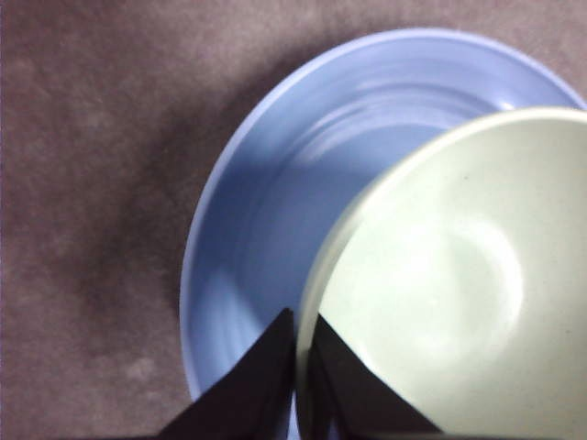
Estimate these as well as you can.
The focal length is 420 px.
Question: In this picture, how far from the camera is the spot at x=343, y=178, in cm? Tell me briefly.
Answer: The distance between the lens and the spot at x=343, y=178 is 16.8 cm.

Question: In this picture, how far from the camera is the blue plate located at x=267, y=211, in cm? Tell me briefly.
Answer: The distance between the lens and the blue plate located at x=267, y=211 is 15.4 cm.

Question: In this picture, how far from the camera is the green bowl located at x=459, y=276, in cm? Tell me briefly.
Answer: The distance between the lens and the green bowl located at x=459, y=276 is 16.5 cm.

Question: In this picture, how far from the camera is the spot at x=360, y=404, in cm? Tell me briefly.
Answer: The distance between the lens and the spot at x=360, y=404 is 7.4 cm.

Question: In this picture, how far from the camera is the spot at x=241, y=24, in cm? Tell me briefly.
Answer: The distance between the lens and the spot at x=241, y=24 is 16.4 cm.

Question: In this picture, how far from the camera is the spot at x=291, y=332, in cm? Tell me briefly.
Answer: The distance between the lens and the spot at x=291, y=332 is 10.5 cm.

